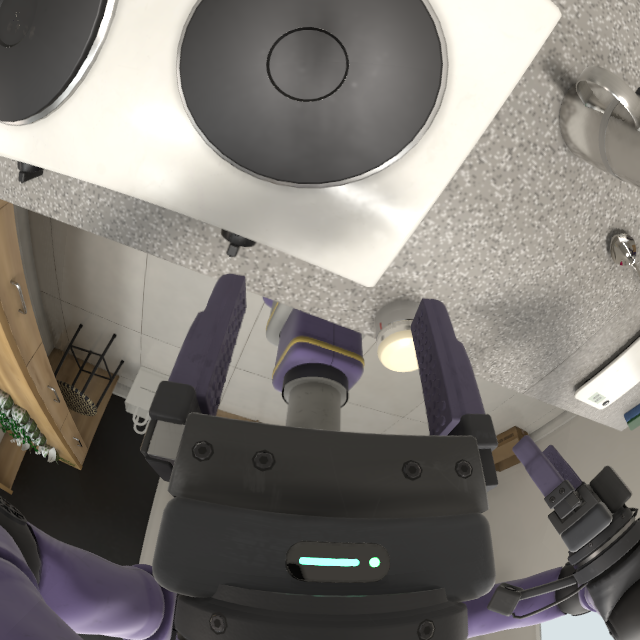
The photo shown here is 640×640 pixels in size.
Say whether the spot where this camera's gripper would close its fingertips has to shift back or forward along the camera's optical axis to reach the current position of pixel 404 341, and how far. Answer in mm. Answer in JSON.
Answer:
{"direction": "forward", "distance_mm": 190}

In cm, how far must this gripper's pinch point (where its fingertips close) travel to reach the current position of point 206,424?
7.7

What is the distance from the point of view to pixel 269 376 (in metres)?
1.933

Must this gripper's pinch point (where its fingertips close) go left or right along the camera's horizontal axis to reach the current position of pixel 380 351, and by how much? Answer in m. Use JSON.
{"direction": "right", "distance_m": 0.058}

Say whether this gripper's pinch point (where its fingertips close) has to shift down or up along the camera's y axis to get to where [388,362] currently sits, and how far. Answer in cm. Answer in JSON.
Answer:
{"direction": "down", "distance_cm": 5.2}

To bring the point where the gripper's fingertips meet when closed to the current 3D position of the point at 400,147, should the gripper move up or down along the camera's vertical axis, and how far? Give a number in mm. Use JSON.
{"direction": "up", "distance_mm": 94}

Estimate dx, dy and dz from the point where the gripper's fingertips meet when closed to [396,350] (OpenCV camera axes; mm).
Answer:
(72, 38, 196)

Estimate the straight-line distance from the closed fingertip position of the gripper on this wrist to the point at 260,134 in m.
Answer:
0.115

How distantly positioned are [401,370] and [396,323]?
0.182ft

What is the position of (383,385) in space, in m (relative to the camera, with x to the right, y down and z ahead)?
(0.385, 0.397, 1.943)

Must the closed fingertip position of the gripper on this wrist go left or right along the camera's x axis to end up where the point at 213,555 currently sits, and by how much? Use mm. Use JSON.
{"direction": "left", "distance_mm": 24}

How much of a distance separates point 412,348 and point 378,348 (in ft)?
0.120

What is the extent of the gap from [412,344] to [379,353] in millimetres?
38

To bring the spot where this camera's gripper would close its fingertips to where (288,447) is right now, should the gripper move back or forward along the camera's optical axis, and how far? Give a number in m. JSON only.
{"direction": "back", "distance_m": 0.065}

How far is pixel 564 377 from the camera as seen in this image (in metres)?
0.455

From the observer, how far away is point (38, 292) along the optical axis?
152.0cm

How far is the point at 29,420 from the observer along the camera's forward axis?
104.2 cm

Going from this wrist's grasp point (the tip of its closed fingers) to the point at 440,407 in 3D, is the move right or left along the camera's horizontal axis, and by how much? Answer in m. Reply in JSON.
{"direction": "right", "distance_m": 0.032}

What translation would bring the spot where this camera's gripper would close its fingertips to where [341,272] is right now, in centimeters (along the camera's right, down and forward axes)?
(1.1, -2.9, 11.9)

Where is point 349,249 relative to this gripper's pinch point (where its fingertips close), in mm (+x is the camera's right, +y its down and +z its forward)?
(16, -44, 104)
